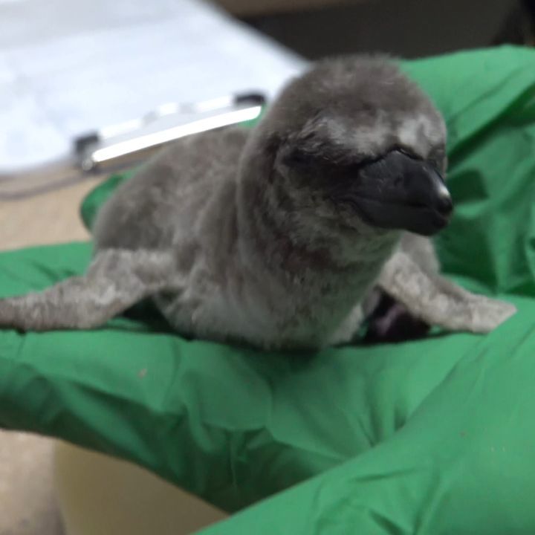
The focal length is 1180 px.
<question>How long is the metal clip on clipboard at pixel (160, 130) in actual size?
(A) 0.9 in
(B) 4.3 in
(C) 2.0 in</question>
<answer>B</answer>
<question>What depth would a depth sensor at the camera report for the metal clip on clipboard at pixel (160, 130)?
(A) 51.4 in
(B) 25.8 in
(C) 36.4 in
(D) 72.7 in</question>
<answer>B</answer>
